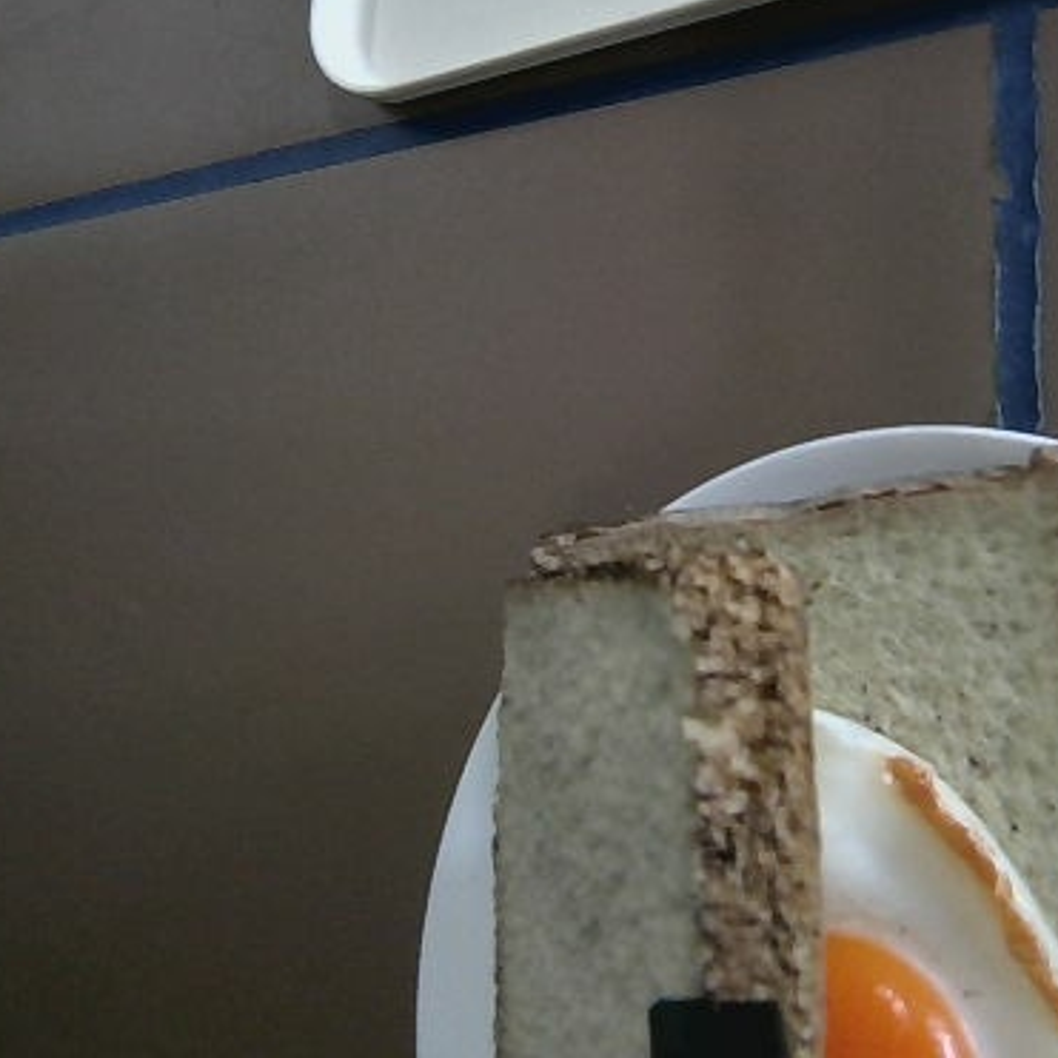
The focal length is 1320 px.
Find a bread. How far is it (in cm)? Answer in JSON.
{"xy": [660, 836], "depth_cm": 15.7}
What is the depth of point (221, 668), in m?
0.37
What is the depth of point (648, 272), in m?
0.32
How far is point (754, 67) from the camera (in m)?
0.32
